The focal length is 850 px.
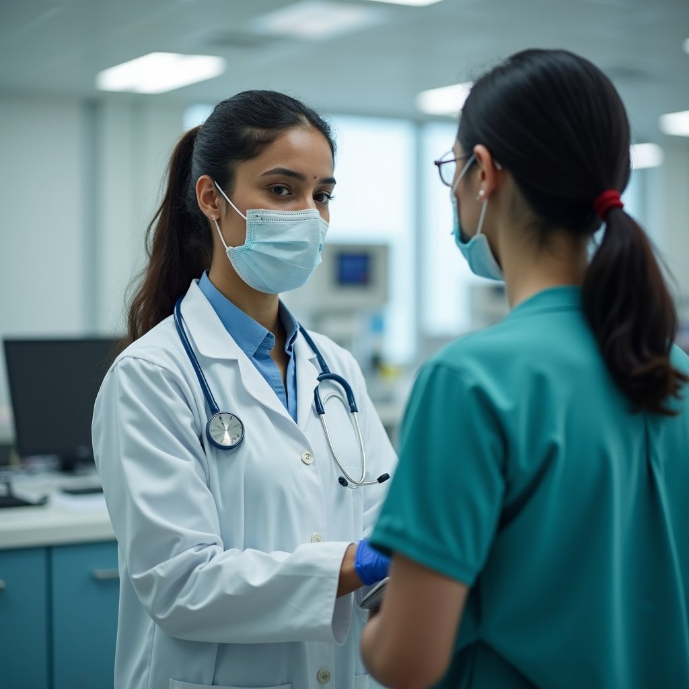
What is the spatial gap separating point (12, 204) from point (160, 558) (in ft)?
16.4

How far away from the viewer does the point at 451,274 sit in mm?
7371

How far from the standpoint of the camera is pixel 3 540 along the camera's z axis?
6.56 ft

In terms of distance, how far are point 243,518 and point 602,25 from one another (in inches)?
154

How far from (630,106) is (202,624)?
20.4ft

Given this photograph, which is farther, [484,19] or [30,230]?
[30,230]

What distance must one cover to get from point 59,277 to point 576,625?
5.41 metres

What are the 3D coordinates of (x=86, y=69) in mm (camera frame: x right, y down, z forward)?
(-1518, -1617, 4980)

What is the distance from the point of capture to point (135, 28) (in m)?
4.19

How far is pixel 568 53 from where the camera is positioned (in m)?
0.85

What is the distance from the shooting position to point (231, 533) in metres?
1.22

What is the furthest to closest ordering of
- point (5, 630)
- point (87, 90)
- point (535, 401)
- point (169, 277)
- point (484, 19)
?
1. point (87, 90)
2. point (484, 19)
3. point (5, 630)
4. point (169, 277)
5. point (535, 401)

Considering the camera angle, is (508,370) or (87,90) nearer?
(508,370)

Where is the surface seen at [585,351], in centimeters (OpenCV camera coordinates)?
(23, 1, 82)

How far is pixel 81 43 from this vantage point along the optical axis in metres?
4.43

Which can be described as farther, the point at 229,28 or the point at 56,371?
the point at 229,28

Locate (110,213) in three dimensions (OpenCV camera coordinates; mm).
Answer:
(-1586, -888, 5742)

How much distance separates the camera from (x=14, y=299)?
558 cm

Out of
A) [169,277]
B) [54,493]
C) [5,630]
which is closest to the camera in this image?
[169,277]

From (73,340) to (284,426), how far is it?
1.58m

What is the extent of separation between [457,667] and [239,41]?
13.6 feet

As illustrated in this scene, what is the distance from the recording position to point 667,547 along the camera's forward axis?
846mm

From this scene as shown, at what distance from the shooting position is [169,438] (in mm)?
1183
